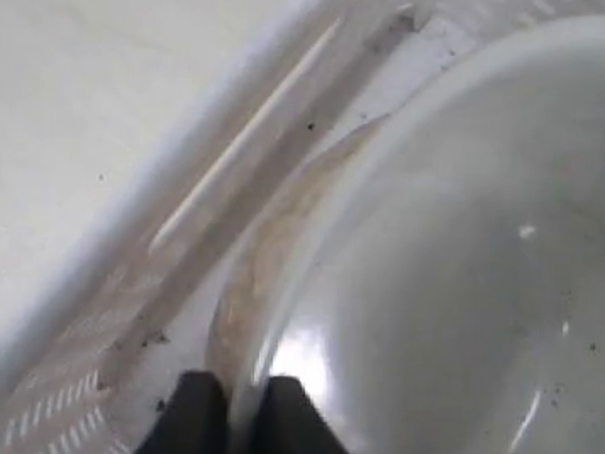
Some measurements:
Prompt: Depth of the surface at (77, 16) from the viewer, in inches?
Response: I'd say 7.8in.

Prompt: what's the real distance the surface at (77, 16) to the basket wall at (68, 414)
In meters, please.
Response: They're about 0.096m apart.

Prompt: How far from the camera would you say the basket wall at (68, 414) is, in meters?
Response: The camera is 0.195m from the basket wall at (68, 414).

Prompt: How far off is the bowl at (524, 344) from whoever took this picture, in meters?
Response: Depth: 0.183m.

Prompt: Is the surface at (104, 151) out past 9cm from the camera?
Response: Yes.

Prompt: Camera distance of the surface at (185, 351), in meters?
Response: Around 0.197m.

